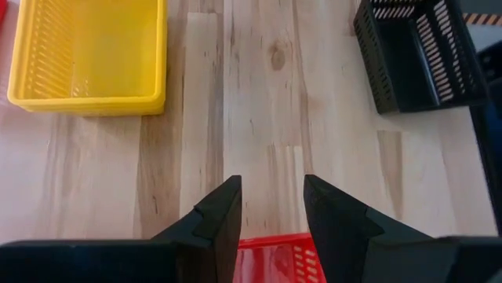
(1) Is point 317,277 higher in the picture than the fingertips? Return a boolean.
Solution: False.
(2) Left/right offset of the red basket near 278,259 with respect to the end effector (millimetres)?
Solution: Right by 15 millimetres.
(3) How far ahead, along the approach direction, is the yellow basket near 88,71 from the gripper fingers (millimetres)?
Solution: About 189 millimetres.
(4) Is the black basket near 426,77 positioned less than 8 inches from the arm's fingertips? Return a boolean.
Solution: False
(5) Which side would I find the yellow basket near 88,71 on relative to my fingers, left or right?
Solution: Left.
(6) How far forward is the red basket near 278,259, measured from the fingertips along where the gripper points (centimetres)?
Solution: About 10.4 centimetres.
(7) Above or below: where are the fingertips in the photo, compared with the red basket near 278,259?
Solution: Above.
